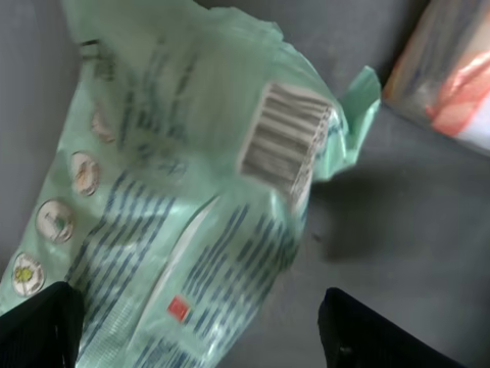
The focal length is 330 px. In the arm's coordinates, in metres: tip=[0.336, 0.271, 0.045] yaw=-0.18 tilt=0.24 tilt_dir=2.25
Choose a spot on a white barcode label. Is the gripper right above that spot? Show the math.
White barcode label: pixel (302, 128)
Where the gripper would land: (195, 302)
Offset right in the image ≈ 0.024 m
Offset up in the image ≈ 0.051 m
Image right, in the arm's axes = (cos(yaw), sin(yaw)) = (cos(-0.18), sin(-0.18)) = (0.984, -0.179)
Image up, in the arm's axes = (-sin(yaw), cos(yaw)) = (0.179, 0.984)
Move = offset right × image right + offset up × image up = 0.024 × (0.984, -0.179) + 0.051 × (0.179, 0.984) = (0.033, 0.046) m
Goal = tip + move = (0.336, 0.271) + (0.033, 0.046) = (0.369, 0.317) m
Distance to move = √(0.033² + 0.046²) = 0.057 m
Lined up (within 0.02 m)? 0.057 ≥ 0.02, so no
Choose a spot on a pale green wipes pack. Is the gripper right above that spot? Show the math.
Pale green wipes pack: pixel (209, 124)
Where the gripper would land: (195, 302)
Offset right in the image ≈ 0.004 m
Offset up in the image ≈ 0.051 m
Image right, in the arm's axes = (cos(yaw), sin(yaw)) = (cos(-0.18), sin(-0.18)) = (0.984, -0.179)
Image up, in the arm's axes = (-sin(yaw), cos(yaw)) = (0.179, 0.984)
Move = offset right × image right + offset up × image up = 0.004 × (0.984, -0.179) + 0.051 × (0.179, 0.984) = (0.013, 0.049) m
Goal = tip + move = (0.336, 0.271) + (0.013, 0.049) = (0.349, 0.320) m
Distance to move = √(0.013² + 0.049²) = 0.051 m
Lined up (within 0.02 m)? 0.051 ≥ 0.02, so no
